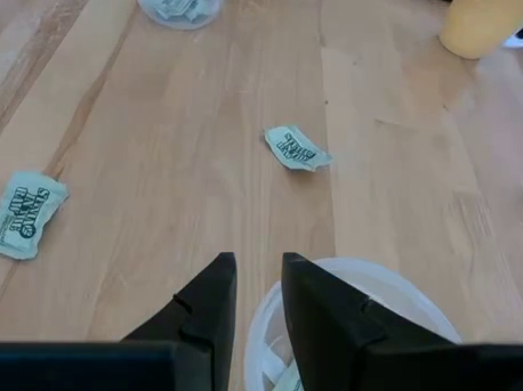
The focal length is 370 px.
- Moving the pale green sachet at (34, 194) toward the mug: is that a move to the left or to the right in this view?
- Right
- Is the pale green sachet less than 1 cm wide from edge to edge?
- Nope
- To get the mug over to the pale green sachet, would it have to move closer to the camera or farther from the camera?
- Closer
- In the image, does the pale green sachet appear up or down from the mug?
- Down
